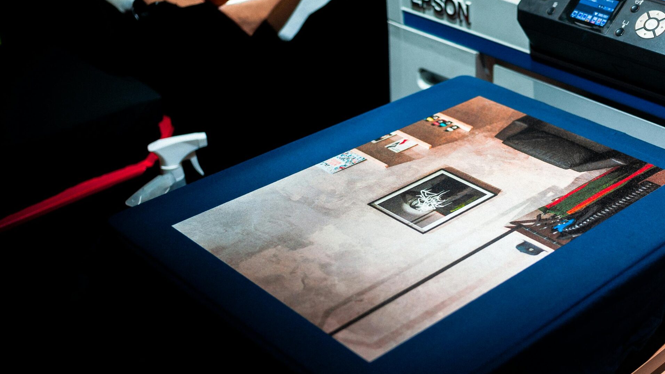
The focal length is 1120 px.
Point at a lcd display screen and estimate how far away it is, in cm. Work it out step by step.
Position in the image: (595, 8)
Endpoints: (569, 14), (621, 4)
Size in the image = √((621 - 569)² + (14 - 4)²) = 53 px
Physical size ≈ 5.8 cm
Depth = focal length × physical size / size in the image = 1120 × 5.8 / 53 = 122.6 cm
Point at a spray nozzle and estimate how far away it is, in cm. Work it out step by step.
Position in the image: (171, 165)
Endpoints: (132, 206), (199, 132)
Size in the image = √((199 - 132)² + (206 - 132)²) = 100 px
Physical size ≈ 11.9 cm
Depth = focal length × physical size / size in the image = 1120 × 11.9 / 100 = 133.3 cm
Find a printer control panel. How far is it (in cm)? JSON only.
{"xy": [638, 42], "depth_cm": 119.2}
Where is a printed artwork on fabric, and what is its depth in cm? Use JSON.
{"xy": [420, 221], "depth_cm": 107.3}
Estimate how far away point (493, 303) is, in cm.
97.4
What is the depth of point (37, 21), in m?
1.525
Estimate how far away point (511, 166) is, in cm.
115.9
